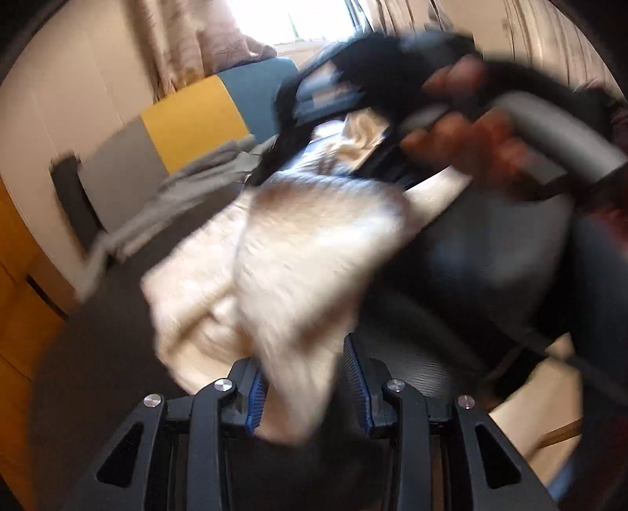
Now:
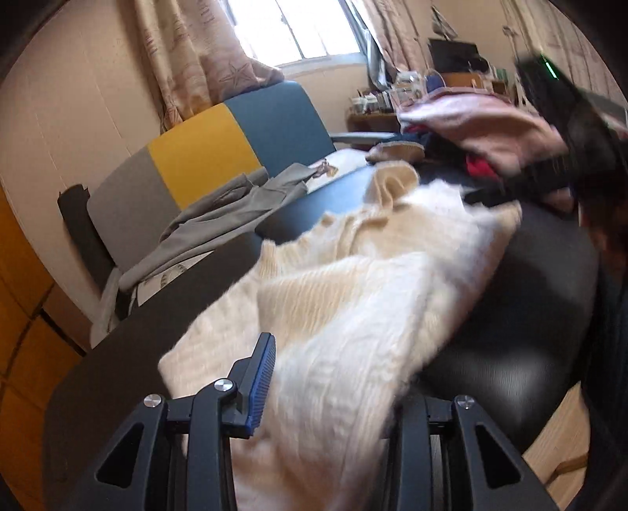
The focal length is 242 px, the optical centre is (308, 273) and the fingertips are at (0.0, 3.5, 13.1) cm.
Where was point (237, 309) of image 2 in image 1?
[220, 228]
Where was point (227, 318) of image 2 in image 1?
[210, 235]
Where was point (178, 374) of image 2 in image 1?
[160, 284]
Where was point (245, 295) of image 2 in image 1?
[227, 217]
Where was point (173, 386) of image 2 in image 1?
[155, 297]
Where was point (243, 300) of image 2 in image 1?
[225, 221]
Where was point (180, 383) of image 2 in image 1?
[161, 291]
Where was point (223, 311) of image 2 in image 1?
[206, 232]
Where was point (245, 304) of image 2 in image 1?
[227, 224]
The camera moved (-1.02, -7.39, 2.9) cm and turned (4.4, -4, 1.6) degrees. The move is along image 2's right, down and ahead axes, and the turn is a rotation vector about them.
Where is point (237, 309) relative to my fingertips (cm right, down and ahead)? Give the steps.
In image 1: (220, 228)
Lens distortion: too large to triangulate
Depth by eye ~ 27.5 cm
Right of the camera ~ -8.4 cm
Down from the camera ~ 4.2 cm
From the fingertips = (right, down, depth) - fingertips = (-8.4, 4.2, 27.5) - (0.0, 3.5, 13.1) = (-8.4, 0.7, 14.4) cm
Would the fingertips close on that exact spot? no
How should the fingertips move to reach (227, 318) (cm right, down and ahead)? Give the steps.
In image 1: (210, 235)
Lens distortion: too large to triangulate
Depth by eye ~ 27.0 cm
Right of the camera ~ -9.6 cm
Down from the camera ~ 5.2 cm
From the fingertips = (right, down, depth) - fingertips = (-9.6, 5.2, 27.0) - (0.0, 3.5, 13.1) = (-9.6, 1.7, 13.9) cm
Would the fingertips close on that exact spot? no
